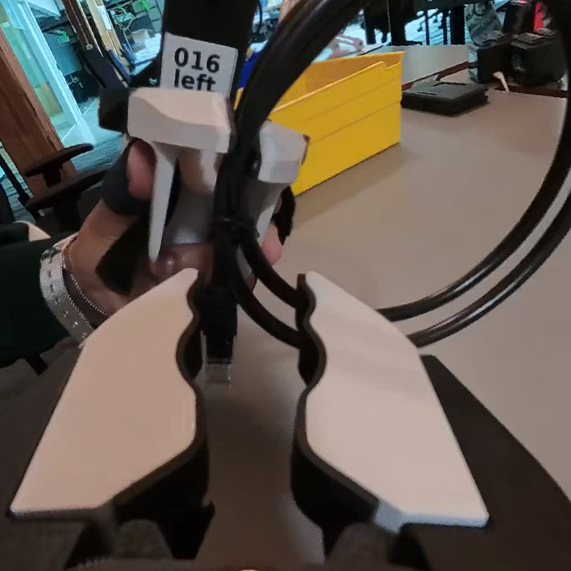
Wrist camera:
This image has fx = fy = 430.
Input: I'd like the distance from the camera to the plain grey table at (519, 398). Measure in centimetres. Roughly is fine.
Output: Depth: 23 centimetres.
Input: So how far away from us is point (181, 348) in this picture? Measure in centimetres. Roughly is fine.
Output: Roughly 9 centimetres.
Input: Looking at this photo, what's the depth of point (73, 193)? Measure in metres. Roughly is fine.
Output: The depth is 0.99 metres.
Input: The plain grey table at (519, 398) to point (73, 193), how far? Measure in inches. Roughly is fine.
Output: That's roughly 40 inches.
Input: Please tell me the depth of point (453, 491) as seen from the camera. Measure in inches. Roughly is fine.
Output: Estimated at 3 inches.
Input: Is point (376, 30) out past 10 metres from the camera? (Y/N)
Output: N
